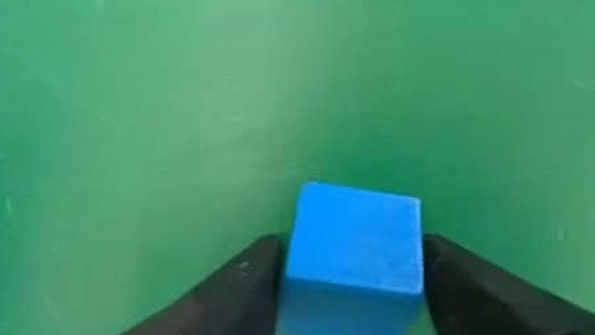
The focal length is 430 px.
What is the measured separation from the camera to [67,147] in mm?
118

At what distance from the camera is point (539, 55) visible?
116mm

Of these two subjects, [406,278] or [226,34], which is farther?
[226,34]

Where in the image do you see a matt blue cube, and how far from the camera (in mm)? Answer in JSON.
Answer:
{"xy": [355, 262], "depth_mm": 97}

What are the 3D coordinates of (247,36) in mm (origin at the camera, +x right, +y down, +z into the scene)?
(-13, -35, 117)

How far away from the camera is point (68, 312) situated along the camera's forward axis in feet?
0.39

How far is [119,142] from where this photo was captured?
11.8cm

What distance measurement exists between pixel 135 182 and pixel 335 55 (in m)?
0.06

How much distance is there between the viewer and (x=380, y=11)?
117mm

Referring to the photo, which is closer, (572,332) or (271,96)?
(572,332)

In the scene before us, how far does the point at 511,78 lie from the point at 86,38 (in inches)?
4.53

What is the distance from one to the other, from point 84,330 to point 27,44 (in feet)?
0.26

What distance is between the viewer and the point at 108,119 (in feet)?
0.39

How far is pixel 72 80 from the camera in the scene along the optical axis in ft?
0.39

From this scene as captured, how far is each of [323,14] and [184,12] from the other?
0.04 m

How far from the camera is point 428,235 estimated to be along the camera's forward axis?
0.10m

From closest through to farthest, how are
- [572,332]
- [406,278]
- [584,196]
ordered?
[572,332]
[406,278]
[584,196]

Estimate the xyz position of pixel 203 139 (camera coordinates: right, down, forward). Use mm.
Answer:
(-25, -7, 118)
